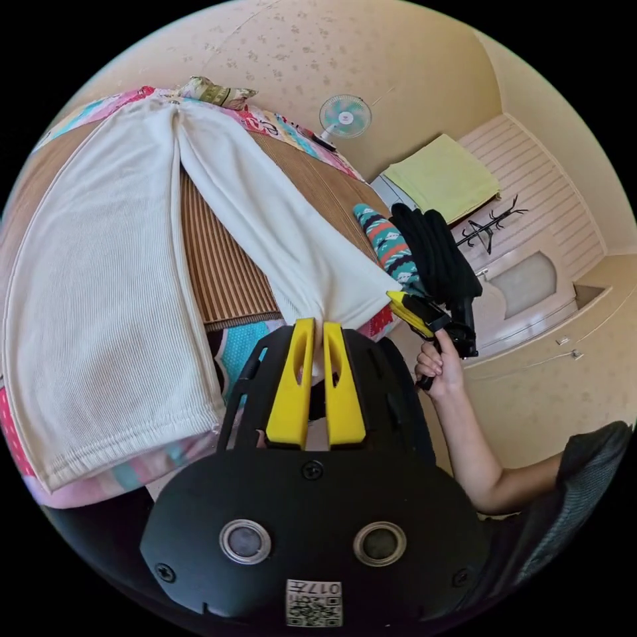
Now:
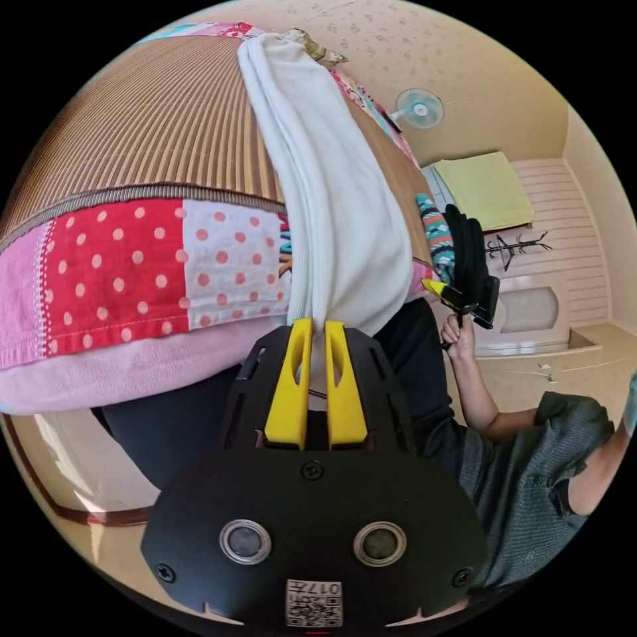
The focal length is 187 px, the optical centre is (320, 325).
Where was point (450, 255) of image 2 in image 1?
[410, 267]
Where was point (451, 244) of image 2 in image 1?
[408, 253]
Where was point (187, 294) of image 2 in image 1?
out of view
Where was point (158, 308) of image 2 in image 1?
out of view
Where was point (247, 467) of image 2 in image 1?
on the gripper
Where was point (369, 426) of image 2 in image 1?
on the gripper
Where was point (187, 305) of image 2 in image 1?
out of view
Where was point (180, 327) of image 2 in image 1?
out of view
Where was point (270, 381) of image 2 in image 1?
on the gripper
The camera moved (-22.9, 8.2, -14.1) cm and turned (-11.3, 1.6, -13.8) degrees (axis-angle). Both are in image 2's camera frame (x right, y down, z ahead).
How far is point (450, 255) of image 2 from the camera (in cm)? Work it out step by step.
Match in image 1: (410, 267)
Lens distortion: too large to triangulate
Depth by eye ~ 62.6 cm
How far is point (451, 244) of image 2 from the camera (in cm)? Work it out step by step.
Match in image 1: (408, 253)
Lens distortion: too large to triangulate
Depth by eye ~ 63.1 cm
